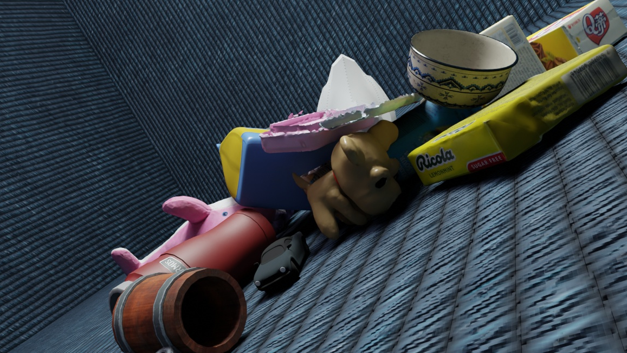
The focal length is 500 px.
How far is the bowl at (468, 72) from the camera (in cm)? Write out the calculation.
Opposite edges: (407, 61), (517, 61)
Actual span parallel to the image plane ≈ 12.4 cm
Span in the image = 517 - 407 = 110 px
Distance from the camera = focal length · actual span / span in the image = 500 · 12.4 / 110 = 56.4 cm
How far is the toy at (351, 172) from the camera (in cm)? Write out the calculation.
Opposite edges: (295, 182), (397, 128)
Actual span parallel to the image plane ≈ 12.0 cm
Span in the image = √((397 - 295)² + (182 - 128)²) = 115 px
Distance from the camera = focal length · actual span / span in the image = 500 · 12.0 / 115 = 52.2 cm
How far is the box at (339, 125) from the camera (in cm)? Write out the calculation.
Opposite edges: (260, 136), (423, 98)
Actual span parallel to the image plane ≈ 19.9 cm
Span in the image = √((423 - 260)² + (136 - 98)²) = 167 px
Distance from the camera = focal length · actual span / span in the image = 500 · 19.9 / 167 = 59.6 cm
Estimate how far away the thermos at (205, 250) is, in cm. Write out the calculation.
Opposite edges: (110, 311), (270, 221)
Actual span parallel to the image plane ≈ 21.6 cm
Span in the image = √((270 - 110)² + (311 - 221)²) = 184 px
Distance from the camera = focal length · actual span / span in the image = 500 · 21.6 / 184 = 58.7 cm
